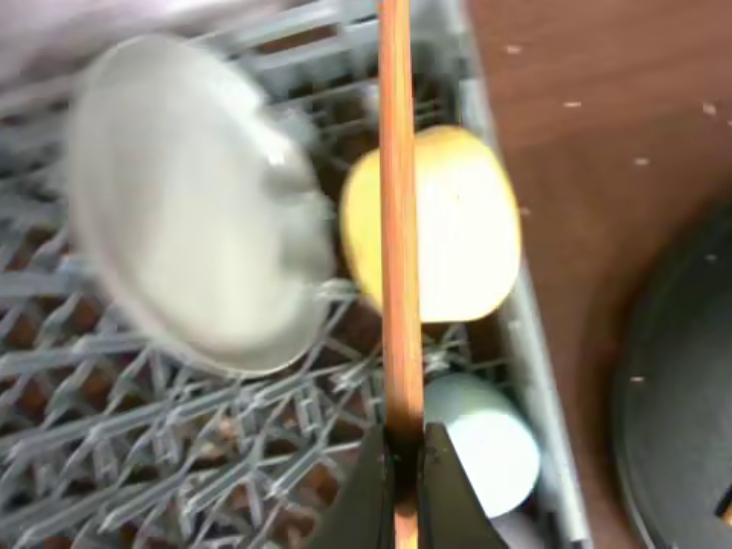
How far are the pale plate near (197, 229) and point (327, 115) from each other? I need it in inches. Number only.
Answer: 6.0
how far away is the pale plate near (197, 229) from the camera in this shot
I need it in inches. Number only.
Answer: 10.6
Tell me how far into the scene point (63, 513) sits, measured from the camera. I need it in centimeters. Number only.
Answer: 39.3
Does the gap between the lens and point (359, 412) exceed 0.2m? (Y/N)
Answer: Y.
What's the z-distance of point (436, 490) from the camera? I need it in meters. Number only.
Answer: 0.067
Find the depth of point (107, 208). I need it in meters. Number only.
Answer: 0.217
